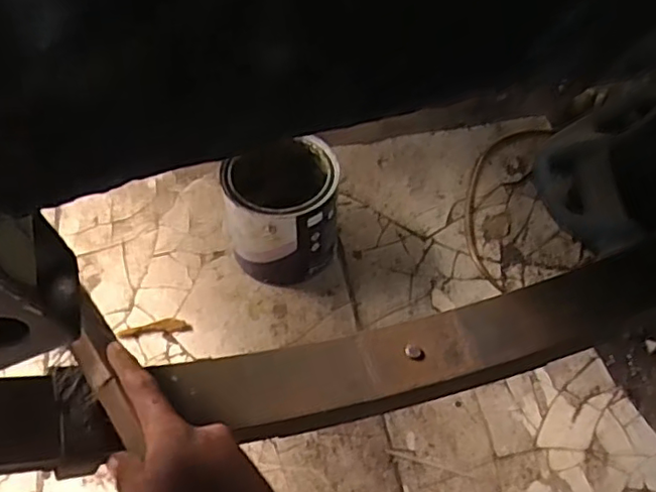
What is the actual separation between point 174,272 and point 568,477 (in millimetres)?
559

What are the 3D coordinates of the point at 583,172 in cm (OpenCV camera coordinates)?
(37.4, -10.7, 90.3)

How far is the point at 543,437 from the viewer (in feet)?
2.404

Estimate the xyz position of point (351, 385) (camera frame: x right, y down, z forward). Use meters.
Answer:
(0.019, 0.113, 0.501)

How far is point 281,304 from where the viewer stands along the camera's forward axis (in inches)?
32.92

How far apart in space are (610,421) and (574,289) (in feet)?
0.922

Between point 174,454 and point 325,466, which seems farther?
point 325,466

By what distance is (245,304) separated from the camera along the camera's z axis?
32.96 inches

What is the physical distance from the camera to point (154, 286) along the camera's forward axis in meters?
0.851

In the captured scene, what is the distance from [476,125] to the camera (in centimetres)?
102.0

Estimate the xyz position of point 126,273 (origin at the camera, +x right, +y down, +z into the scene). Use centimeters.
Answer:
(-28.0, 3.9, 86.2)

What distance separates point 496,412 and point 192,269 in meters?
0.441

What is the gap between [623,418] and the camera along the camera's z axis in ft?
2.455

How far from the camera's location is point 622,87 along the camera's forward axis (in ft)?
3.056

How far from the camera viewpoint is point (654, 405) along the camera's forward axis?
76.0 centimetres

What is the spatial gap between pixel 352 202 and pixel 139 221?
31.7 centimetres

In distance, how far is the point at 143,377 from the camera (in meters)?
0.406

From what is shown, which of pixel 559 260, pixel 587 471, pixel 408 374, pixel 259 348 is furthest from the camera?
pixel 559 260

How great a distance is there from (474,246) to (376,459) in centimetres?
33.8

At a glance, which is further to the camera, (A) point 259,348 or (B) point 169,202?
(B) point 169,202

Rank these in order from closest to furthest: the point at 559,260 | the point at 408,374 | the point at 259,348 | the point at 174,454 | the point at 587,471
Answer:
the point at 174,454 → the point at 408,374 → the point at 587,471 → the point at 259,348 → the point at 559,260

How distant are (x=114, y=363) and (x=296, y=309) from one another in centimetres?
42.7
